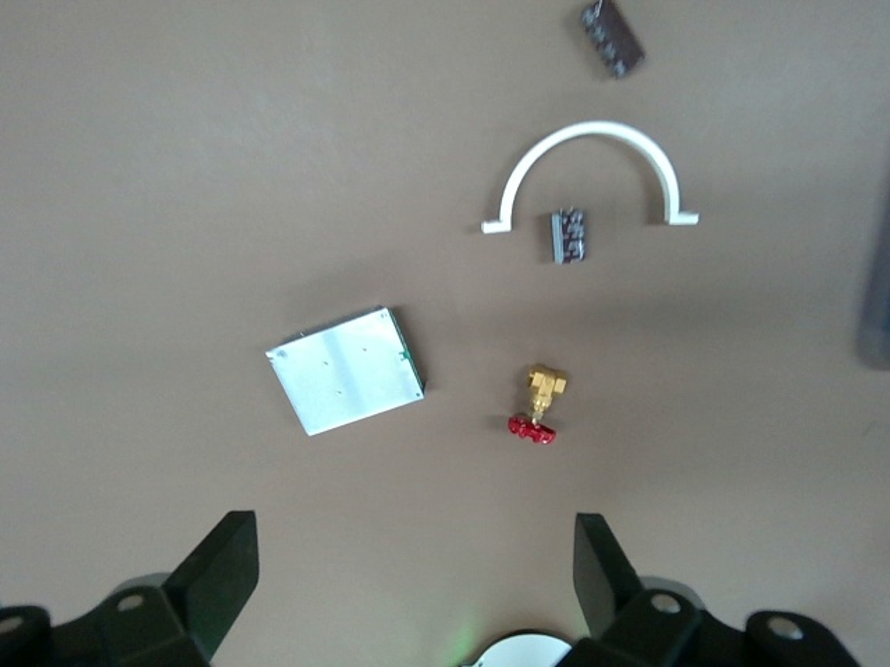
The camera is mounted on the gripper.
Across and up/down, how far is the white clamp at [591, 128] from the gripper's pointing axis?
5.4 inches right; 8.7 inches up
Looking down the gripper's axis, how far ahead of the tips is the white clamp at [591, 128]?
13.1 inches
